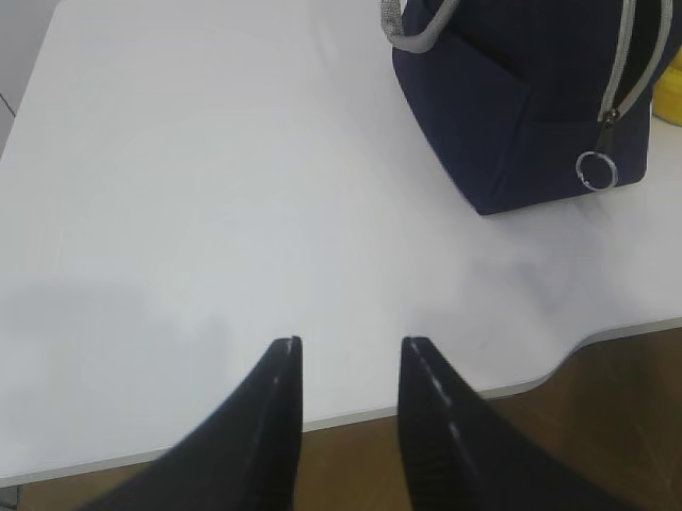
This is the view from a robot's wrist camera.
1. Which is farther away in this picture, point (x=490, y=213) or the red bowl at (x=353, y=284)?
can't see any red bowl
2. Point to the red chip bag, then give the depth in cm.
not in this picture
3. Point to the bag, then give the depth in cm.
(x=534, y=95), 33.0 cm
